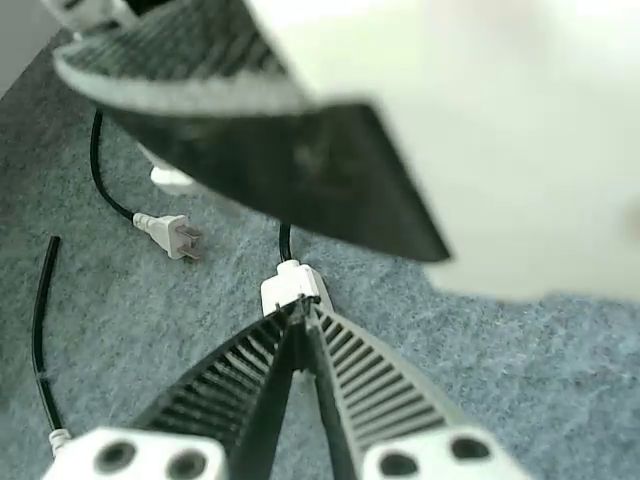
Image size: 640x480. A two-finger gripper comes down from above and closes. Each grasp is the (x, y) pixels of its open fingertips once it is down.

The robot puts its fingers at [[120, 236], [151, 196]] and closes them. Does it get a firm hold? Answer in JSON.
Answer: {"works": true}

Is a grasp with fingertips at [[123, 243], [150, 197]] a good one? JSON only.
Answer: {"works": true}

